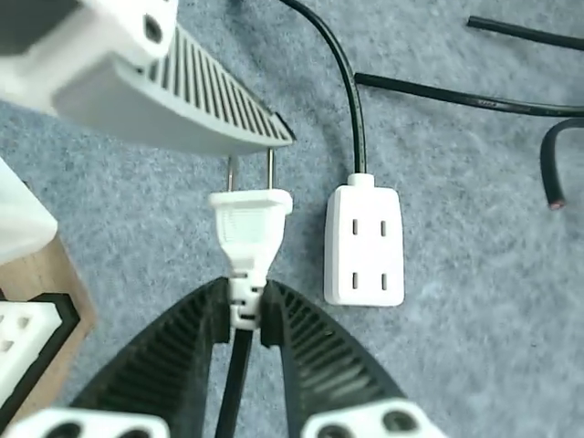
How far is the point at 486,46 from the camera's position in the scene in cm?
24.9

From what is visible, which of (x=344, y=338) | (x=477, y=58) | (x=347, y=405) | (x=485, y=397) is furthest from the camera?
(x=477, y=58)

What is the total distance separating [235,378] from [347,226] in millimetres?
83

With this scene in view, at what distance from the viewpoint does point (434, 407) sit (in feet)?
0.625

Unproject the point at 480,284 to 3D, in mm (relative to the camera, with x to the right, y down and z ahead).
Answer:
(97, 35, 208)

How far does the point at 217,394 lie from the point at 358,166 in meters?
0.123

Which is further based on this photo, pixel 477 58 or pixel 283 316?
pixel 477 58

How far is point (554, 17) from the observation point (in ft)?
0.827

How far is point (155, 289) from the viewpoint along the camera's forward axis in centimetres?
19.4

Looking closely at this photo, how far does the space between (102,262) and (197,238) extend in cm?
4.5

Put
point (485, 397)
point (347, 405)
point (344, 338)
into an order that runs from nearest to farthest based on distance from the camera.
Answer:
point (347, 405)
point (344, 338)
point (485, 397)

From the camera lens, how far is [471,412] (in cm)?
19.1

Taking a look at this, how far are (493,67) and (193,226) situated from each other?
197 mm

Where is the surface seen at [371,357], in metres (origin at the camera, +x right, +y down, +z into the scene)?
(0.020, 0.032, 0.095)

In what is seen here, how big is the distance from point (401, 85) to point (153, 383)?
0.646ft

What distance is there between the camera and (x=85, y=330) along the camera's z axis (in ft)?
0.610

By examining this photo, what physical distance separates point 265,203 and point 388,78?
145mm

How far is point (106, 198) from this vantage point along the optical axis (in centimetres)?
20.3

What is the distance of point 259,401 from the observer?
18.7 cm

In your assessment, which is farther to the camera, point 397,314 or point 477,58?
point 477,58

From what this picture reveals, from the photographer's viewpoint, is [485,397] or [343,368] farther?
[485,397]

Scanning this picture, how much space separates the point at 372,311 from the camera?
0.201m

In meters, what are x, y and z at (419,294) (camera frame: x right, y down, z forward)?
(0.066, 0.039, 0.204)
